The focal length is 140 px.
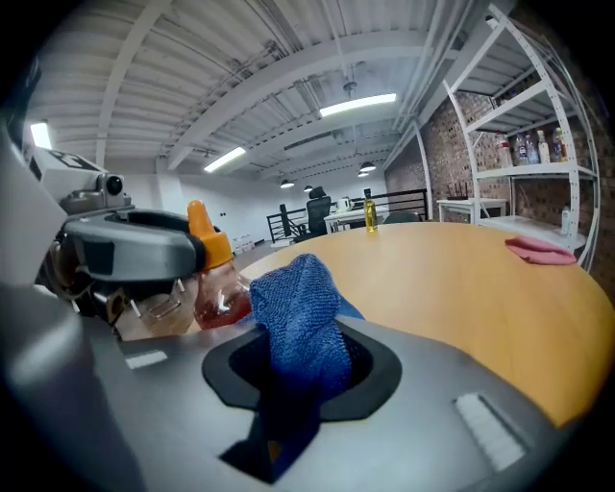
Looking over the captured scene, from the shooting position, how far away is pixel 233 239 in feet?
15.096

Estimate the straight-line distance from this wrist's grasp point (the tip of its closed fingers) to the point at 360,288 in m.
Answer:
0.202

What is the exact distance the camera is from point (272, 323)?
68 mm

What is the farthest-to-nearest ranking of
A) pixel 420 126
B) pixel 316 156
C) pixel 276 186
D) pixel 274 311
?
pixel 276 186
pixel 316 156
pixel 420 126
pixel 274 311

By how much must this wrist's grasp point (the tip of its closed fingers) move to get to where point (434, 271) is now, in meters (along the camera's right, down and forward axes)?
(0.275, 0.006, 0.135)

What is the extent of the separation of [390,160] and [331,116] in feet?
11.057

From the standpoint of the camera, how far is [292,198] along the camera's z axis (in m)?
5.438

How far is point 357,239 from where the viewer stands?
0.595 meters

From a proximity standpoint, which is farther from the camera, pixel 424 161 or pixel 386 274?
pixel 424 161

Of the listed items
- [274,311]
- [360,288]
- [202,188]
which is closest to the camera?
[274,311]

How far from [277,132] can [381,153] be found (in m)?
4.098

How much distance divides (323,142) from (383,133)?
1809mm

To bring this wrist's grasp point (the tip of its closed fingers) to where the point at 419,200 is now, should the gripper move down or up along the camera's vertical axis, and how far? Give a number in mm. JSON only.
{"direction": "up", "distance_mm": 1084}

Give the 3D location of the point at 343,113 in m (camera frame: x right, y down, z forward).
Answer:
(0.779, -2.683, 2.379)

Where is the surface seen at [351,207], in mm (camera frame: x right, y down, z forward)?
(856, -681, 2644)

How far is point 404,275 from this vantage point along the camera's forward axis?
267 mm

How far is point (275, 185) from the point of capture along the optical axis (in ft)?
19.125

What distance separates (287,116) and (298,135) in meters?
0.598

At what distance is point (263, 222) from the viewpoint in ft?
19.028

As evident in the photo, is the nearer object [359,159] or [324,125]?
[324,125]

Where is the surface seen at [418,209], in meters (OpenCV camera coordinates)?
(2.841, -0.859, 3.089)

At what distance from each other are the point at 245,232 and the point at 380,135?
17.701ft

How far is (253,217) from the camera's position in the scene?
211.00 inches

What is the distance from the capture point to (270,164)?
4912mm

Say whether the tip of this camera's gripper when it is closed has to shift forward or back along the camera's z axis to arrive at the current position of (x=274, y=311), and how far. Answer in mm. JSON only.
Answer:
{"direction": "back", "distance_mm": 38}

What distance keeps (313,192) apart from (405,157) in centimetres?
353.3
